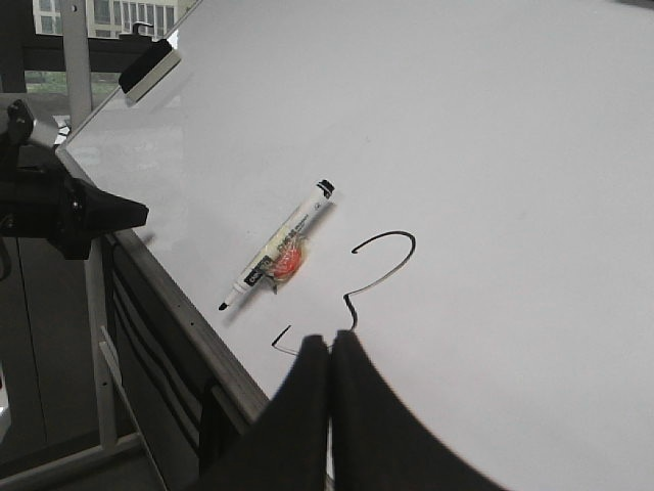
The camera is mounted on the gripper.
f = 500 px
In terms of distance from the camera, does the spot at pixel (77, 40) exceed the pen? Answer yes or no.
yes
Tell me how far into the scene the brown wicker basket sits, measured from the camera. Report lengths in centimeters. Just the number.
not in the image
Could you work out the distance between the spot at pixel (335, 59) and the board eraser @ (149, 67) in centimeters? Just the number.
39.2
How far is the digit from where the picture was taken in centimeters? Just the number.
36.1
